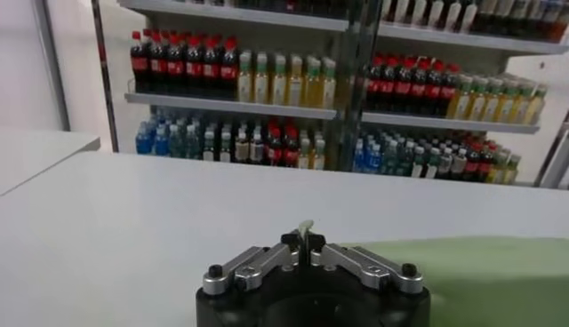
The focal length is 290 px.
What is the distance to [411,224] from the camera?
40.6 cm

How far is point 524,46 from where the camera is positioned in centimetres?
122.1

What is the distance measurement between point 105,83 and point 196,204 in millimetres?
932

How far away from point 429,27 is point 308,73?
1.795 ft

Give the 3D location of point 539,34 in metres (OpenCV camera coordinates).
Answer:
(1.100, -0.577, 1.265)

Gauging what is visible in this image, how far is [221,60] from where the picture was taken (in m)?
1.168

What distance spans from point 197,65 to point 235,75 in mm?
149

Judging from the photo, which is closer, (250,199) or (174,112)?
(250,199)

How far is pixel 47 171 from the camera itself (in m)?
0.417

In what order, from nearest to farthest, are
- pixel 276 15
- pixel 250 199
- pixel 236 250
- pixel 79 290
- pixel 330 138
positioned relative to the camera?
pixel 79 290 < pixel 236 250 < pixel 250 199 < pixel 276 15 < pixel 330 138

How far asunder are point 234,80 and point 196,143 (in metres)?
0.318

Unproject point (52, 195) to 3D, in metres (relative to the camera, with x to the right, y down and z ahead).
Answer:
(-0.300, 0.038, 0.369)

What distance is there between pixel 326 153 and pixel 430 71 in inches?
22.79

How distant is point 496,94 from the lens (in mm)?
1297

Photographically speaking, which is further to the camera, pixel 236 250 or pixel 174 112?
pixel 174 112

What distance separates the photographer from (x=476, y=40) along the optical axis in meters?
1.193

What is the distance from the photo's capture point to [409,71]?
1.255 meters

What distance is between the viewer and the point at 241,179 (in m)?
0.464

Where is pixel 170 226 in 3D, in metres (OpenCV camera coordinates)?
(-0.139, 0.071, 0.344)

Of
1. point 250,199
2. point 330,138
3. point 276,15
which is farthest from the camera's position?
point 330,138

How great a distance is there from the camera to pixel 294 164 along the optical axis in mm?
1358

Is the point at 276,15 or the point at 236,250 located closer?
the point at 236,250

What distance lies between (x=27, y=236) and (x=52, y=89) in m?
1.827
